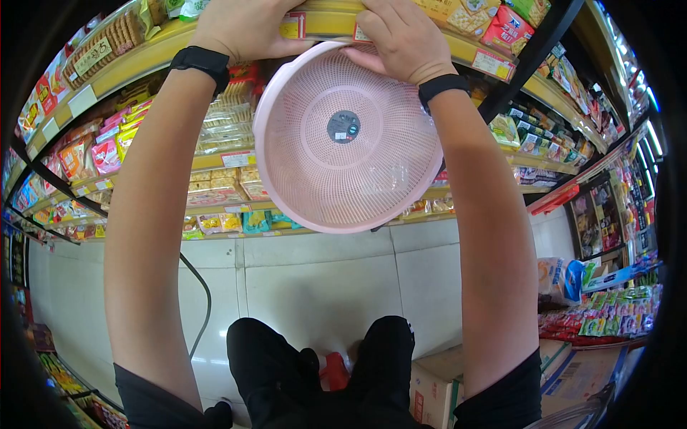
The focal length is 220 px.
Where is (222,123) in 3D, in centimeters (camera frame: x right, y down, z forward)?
(-19.8, -15.1, 32.2)

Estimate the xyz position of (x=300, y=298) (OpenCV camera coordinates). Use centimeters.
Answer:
(-17.0, 40.9, 96.0)

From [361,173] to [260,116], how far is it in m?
0.240

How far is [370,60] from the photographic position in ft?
0.762

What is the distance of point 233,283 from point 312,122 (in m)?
0.911

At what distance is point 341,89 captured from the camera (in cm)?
33.7

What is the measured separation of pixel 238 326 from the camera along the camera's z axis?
525 millimetres

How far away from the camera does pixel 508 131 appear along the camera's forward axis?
18.13 inches

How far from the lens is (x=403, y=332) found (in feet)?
1.980

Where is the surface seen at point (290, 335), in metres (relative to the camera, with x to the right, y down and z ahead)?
(-0.215, 0.587, 0.900)

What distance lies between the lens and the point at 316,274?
1.016 m

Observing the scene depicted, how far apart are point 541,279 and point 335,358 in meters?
1.286

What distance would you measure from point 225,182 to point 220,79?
39.3 cm

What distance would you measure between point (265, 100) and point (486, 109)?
1.296 ft

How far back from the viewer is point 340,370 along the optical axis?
0.752 m

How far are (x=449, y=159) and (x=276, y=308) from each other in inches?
38.38

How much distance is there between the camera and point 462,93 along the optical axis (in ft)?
0.638

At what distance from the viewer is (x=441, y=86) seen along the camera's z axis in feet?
0.682
